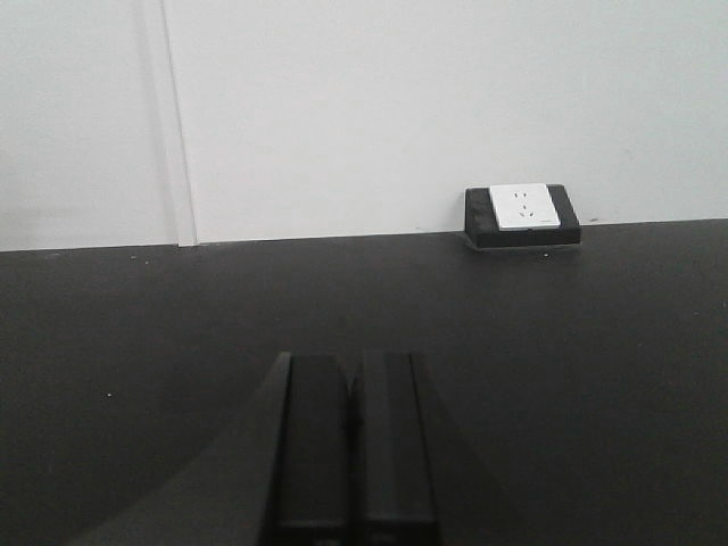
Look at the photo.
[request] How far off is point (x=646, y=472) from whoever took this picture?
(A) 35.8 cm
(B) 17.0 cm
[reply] A
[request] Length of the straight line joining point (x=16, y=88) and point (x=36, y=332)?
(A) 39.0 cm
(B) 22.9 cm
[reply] A
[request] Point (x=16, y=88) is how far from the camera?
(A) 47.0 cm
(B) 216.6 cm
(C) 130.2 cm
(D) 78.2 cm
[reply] D
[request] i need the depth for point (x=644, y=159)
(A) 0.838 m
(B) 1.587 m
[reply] A
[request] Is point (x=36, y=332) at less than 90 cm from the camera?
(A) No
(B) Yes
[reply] B
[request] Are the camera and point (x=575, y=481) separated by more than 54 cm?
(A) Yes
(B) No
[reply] B
